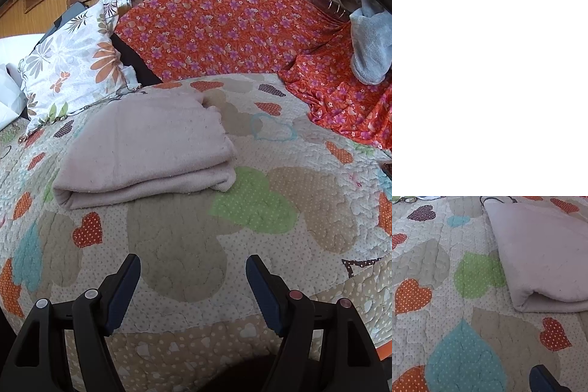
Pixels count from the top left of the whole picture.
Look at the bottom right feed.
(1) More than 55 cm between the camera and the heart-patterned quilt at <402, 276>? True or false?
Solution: False.
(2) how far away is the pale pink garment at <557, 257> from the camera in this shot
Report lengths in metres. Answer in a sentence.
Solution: From where the picture was taken, the pale pink garment at <557, 257> is about 0.256 m away.
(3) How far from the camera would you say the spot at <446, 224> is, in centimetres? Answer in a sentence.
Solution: Seen from the camera, the spot at <446, 224> lies at a depth of 37.4 cm.
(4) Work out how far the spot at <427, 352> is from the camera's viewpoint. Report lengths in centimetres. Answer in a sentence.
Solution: In camera coordinates, the spot at <427, 352> has a depth of 19.1 cm.
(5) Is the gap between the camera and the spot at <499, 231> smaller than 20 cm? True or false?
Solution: False.
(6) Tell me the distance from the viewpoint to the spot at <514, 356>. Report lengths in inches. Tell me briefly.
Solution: The spot at <514, 356> sits 7.6 in from the camera.
